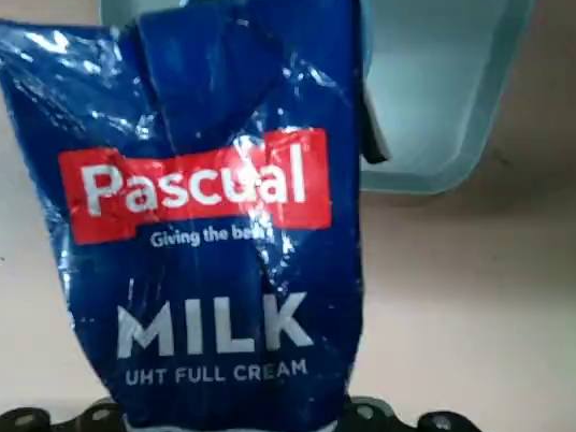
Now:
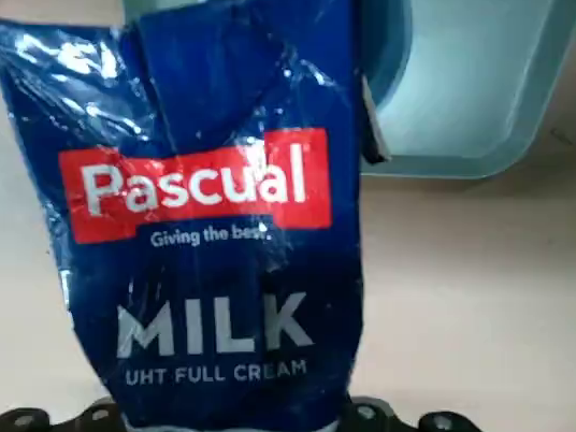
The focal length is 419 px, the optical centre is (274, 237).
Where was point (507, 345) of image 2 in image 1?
[462, 359]
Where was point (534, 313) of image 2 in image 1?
[485, 327]
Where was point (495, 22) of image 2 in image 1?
[444, 50]
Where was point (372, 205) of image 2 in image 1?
hidden
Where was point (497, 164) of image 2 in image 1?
[448, 180]
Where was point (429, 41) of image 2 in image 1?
[386, 64]
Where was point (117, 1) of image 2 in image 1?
[94, 10]
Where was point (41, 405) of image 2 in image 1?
out of view
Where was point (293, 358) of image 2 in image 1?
moved
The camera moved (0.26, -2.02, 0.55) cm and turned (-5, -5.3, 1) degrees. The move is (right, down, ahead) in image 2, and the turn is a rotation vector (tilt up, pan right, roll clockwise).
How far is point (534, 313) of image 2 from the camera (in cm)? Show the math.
In image 1: (485, 327)
Lens distortion: small
Without the rotation = (485, 327) rotated by (5, 5.3, -1) degrees = (534, 289)
Disparity in y = 289 - 313 = -24 px
Pixels from centre = 289 - 237 = 52 px
Depth = (focal length * move down - pixels from centre * move ahead) / disparity = (419 * (-2.02) - 52 * 0.55) / (-24) = (-846.38 - 28.6) / (-24) = -874.98 / (-24) = 36.5 cm
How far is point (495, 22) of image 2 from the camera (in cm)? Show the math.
In image 1: (444, 50)
Lens distortion: small
Without the rotation = (444, 50) rotated by (5, 5.3, -1) degrees = (496, -9)
Disparity in y = -9 - 22 = -31 px
Pixels from centre = -9 - 237 = -246 px
Depth = (focal length * move down - pixels from centre * move ahead) / disparity = (419 * (-2.02) - (-246) * 0.55) / (-31) = (-846.38 - (-135.3)) / (-31) = -711.08 / (-31) = 22.9 cm
